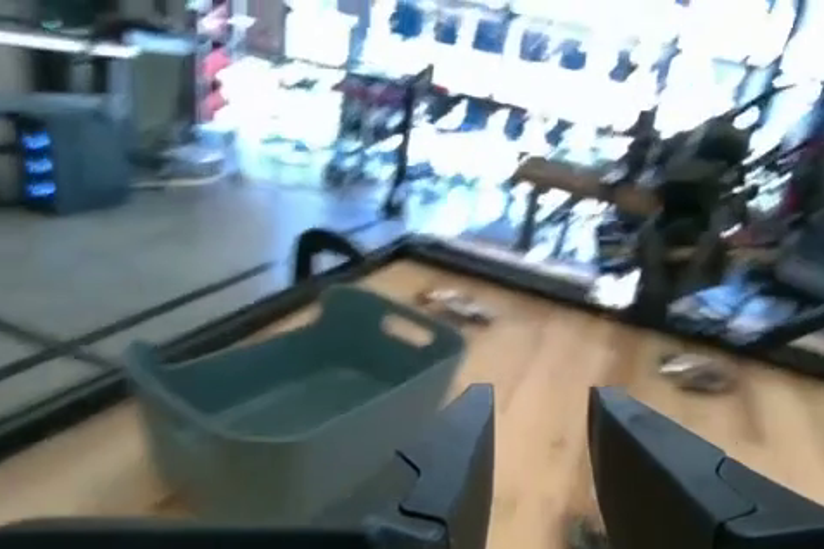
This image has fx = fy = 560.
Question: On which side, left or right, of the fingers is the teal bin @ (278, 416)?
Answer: left

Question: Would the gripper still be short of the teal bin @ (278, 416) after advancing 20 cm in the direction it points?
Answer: yes

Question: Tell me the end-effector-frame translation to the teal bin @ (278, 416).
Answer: left: 16.5 cm, down: 14.9 cm, forward: 25.4 cm

